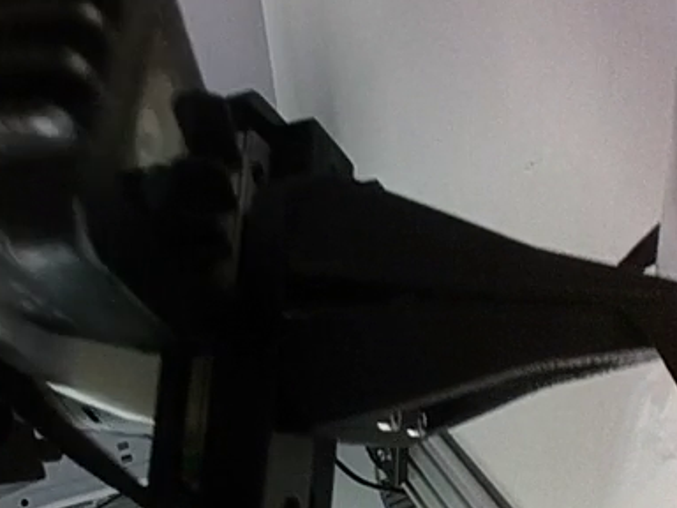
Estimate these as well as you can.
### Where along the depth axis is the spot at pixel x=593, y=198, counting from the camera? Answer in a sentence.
The depth of the spot at pixel x=593, y=198 is 9.3 in.

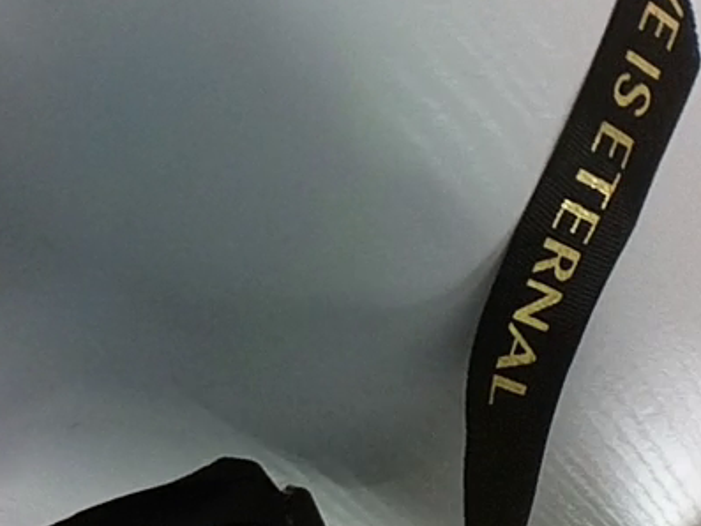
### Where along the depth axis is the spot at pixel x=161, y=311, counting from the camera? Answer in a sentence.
The depth of the spot at pixel x=161, y=311 is 4.5 in.

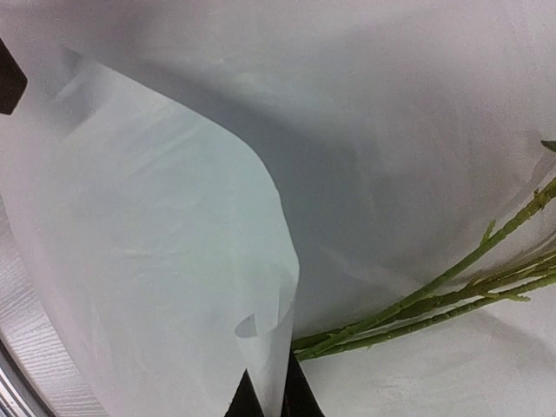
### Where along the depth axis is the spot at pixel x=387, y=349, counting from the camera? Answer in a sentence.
The depth of the spot at pixel x=387, y=349 is 5.9 in.

